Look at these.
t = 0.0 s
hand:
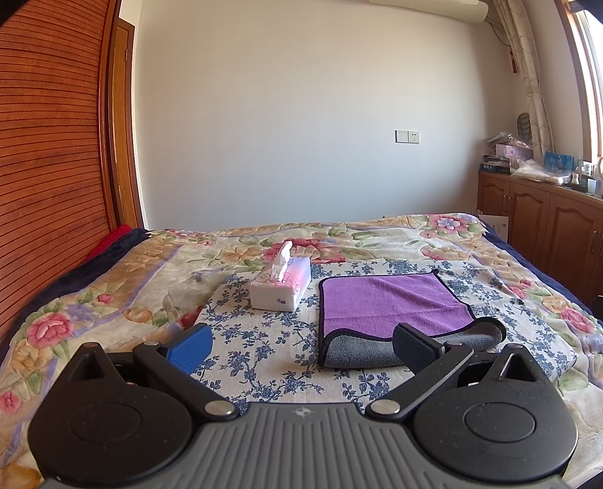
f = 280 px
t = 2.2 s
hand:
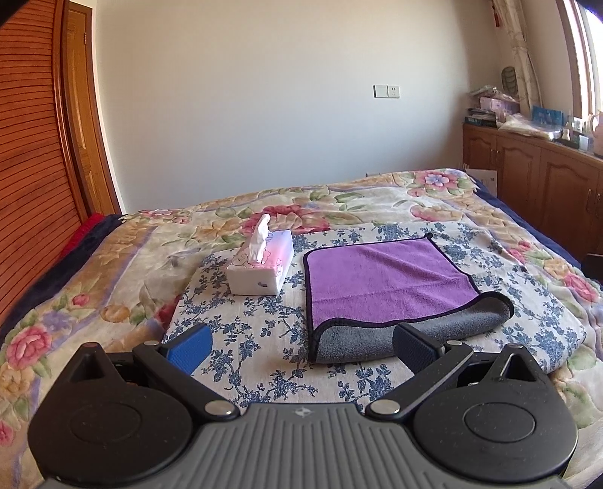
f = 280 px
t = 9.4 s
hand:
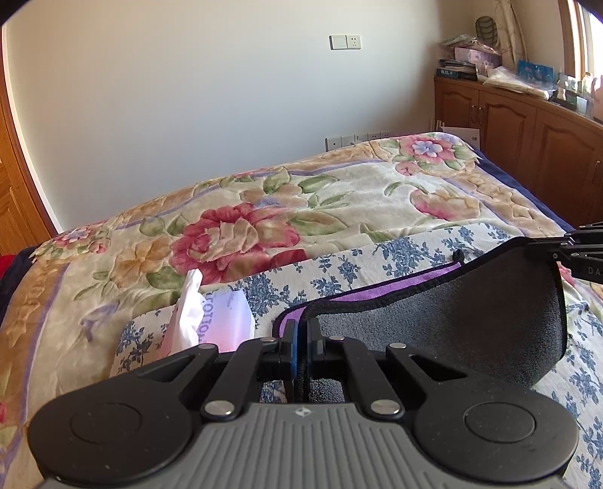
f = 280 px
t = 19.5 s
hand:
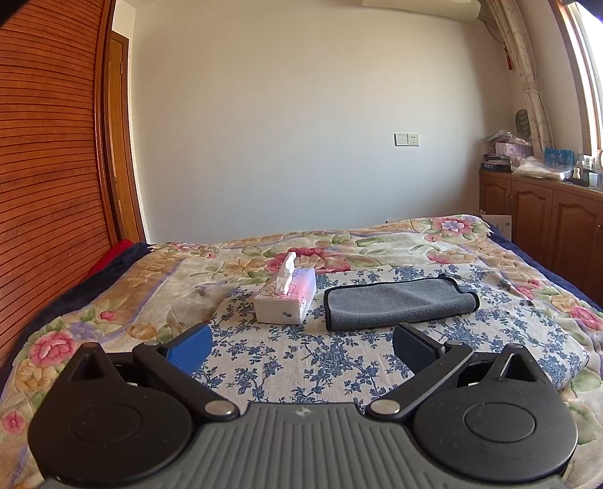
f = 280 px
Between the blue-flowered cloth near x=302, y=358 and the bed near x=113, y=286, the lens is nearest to the blue-flowered cloth.
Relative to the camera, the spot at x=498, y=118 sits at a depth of 149.5 centimetres.
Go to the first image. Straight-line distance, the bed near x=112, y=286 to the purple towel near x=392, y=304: 66.5 centimetres.
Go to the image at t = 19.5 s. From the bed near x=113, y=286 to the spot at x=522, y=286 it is 108.6 centimetres.
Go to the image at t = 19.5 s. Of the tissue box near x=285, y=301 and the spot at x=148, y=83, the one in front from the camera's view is the tissue box near x=285, y=301.
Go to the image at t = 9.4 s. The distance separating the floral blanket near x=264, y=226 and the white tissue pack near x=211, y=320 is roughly 29.9 centimetres.
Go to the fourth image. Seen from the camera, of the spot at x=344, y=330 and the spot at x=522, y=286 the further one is the spot at x=522, y=286.
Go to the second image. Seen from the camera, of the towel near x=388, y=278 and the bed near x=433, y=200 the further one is the bed.
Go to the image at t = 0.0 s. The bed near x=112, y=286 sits 60.3 centimetres from the camera.
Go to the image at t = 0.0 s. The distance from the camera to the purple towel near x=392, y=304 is 50.2 centimetres.
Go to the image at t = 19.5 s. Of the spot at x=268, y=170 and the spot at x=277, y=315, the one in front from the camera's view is the spot at x=277, y=315.
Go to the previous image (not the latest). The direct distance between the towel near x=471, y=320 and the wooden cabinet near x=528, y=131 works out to 122.6 centimetres.
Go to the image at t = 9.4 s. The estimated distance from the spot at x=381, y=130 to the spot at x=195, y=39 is 112.6 centimetres.
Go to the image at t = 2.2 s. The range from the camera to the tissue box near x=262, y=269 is 44.0 centimetres.
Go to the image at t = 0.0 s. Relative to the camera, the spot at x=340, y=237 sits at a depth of 98.6 centimetres.
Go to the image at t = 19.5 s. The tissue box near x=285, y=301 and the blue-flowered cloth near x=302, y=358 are 11.4 centimetres apart.
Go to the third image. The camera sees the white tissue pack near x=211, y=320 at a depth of 26.9 centimetres.
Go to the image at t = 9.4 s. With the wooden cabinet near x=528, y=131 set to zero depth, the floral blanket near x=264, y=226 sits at -29.3 centimetres.
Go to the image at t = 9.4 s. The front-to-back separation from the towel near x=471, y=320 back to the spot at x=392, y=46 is 95.4 centimetres.
